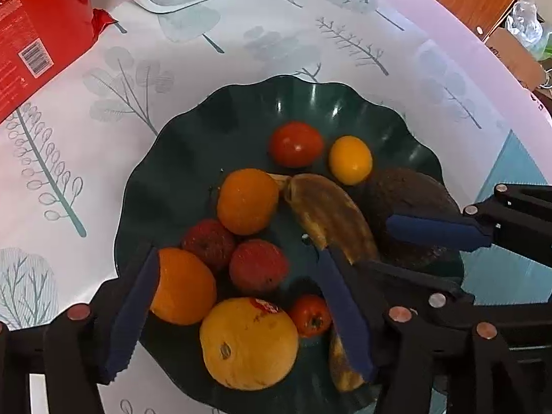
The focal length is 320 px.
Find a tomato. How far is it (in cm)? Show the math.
Location: (295, 144)
Opposite edges: (277, 163), (312, 127)
Apparent size = √((312 - 277)² + (163 - 127)²) = 50 px
Actual size ≈ 3.5 cm
Depth = focal length × actual size / apparent size = 320 × 3.5 / 50 = 22.4 cm
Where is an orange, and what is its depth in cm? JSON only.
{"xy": [184, 299], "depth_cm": 15.2}
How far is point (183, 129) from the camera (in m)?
0.21
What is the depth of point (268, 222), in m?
0.19
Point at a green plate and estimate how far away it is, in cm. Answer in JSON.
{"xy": [170, 192], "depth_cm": 20.1}
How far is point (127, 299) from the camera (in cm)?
8.1
